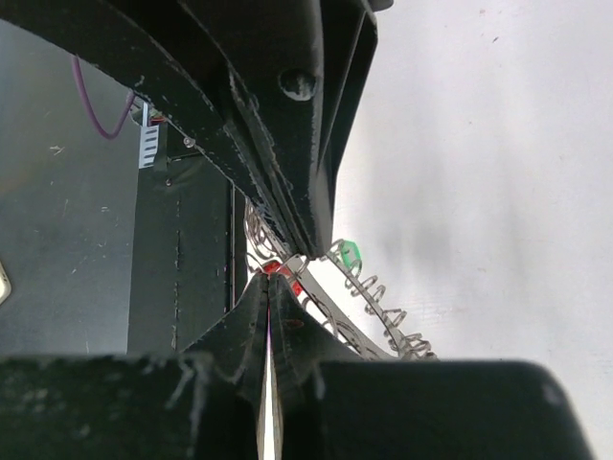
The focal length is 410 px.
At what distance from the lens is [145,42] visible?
2.93 inches

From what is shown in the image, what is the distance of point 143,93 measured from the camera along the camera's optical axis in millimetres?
92

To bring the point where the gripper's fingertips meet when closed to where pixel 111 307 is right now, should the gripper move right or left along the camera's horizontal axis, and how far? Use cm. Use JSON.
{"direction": "left", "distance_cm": 22.5}

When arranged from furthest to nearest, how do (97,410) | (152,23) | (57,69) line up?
(57,69) → (152,23) → (97,410)

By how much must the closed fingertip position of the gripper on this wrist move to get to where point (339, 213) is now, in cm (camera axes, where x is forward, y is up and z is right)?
(28.0, 3.6, 4.6)

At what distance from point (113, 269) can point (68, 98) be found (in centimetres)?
28.5

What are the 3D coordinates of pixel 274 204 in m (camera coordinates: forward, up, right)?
(0.125, 0.008, -0.010)

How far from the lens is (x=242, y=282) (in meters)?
0.445

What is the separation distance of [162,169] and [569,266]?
43.8cm

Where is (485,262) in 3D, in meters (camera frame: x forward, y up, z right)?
(0.380, -0.029, 0.158)

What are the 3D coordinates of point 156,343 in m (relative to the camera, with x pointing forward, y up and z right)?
(0.456, -0.129, -0.171)

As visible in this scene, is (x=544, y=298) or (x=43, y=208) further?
(x=43, y=208)

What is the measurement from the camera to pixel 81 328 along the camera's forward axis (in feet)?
1.614

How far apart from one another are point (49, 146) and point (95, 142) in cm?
8.9

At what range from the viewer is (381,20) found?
0.464 metres

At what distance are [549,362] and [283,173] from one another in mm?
335

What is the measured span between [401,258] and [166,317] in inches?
10.53

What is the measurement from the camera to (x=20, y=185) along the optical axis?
57.8cm

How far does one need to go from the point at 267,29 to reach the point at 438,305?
0.350 metres

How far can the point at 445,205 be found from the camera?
40.1 centimetres

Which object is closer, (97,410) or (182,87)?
(97,410)

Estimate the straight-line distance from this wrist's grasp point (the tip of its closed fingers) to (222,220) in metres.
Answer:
0.330

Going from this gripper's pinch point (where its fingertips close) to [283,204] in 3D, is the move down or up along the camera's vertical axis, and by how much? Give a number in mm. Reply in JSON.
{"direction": "up", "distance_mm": 27}

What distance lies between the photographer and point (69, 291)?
509 millimetres

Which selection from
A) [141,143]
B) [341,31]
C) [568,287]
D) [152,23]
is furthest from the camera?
[141,143]

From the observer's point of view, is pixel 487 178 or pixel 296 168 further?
pixel 487 178

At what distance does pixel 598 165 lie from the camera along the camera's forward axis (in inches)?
14.64
